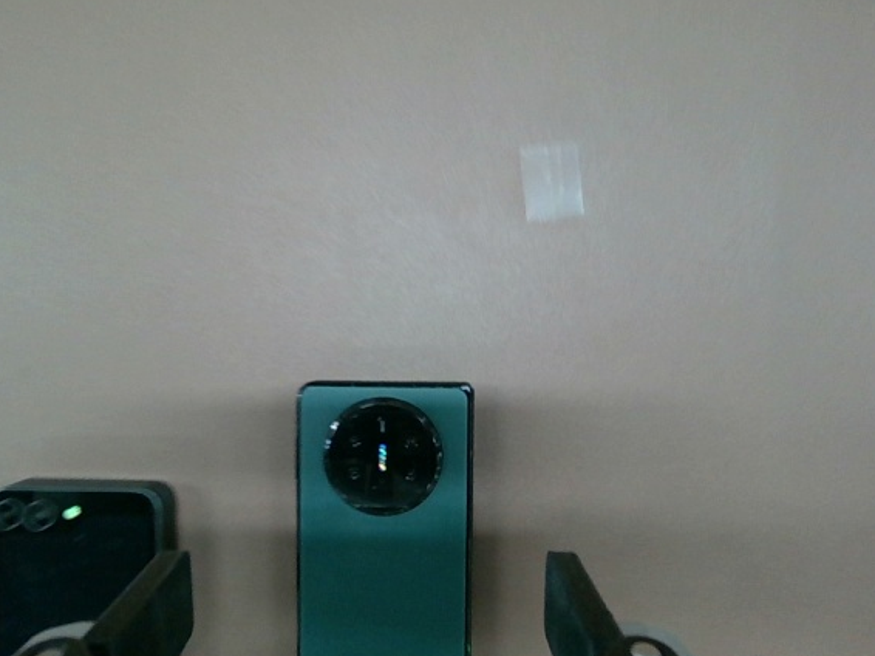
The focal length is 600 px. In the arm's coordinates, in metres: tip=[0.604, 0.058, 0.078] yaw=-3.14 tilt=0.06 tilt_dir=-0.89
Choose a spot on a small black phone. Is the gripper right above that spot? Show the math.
Small black phone: at (64, 573)
Where the gripper would land: (384, 503)
Gap right in the picture ≈ -0.129 m
Gap up in the picture ≈ -0.032 m
Picture right, in the arm's axes = (cos(yaw), sin(yaw)) = (cos(-3.14), sin(-3.14)) = (-1.000, -0.002)
Picture up, in the arm's axes = (-sin(yaw), cos(yaw)) = (0.002, -1.000)
Move = gap right * picture right + gap up * picture up = -0.129 * (-1.000, -0.002) + (-0.032) * (0.002, -1.000) = (0.129, 0.032) m
Goal = tip + move = (0.604, 0.058) + (0.129, 0.032) = (0.733, 0.090) m
Distance to move = sqrt(0.129^2 + 0.032^2) = 0.133 m
Lined up (within 0.02 m)? 0.133 >= 0.02, so no
